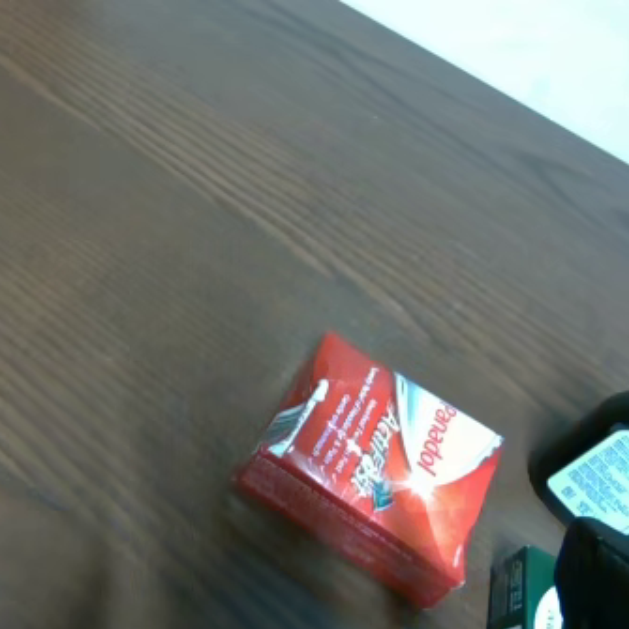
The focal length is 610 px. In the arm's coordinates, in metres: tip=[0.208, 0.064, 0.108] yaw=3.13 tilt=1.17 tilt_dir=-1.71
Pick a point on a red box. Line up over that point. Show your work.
Red box: at (372, 460)
Where the gripper would land: below the image
Offset right in the image ≈ 0.072 m
Offset up in the image ≈ 0.073 m
Image right, in the arm's axes = (cos(yaw), sin(yaw)) = (cos(3.13), sin(3.13)) = (-1.000, 0.012)
Image up, in the arm's axes = (-sin(yaw), cos(yaw)) = (-0.012, -1.000)
Move = offset right × image right + offset up × image up = 0.072 × (-1.000, 0.012) + 0.073 × (-0.012, -1.000) = (-0.073, -0.072) m
Goal = tip + move = (0.208, 0.064) + (-0.073, -0.072) = (0.135, -0.008) m
Distance to move = √((-0.073)² + (-0.072)²) = 0.103 m
Lined up before moving (within 0.02 m)? 0.103 ≥ 0.02, so no
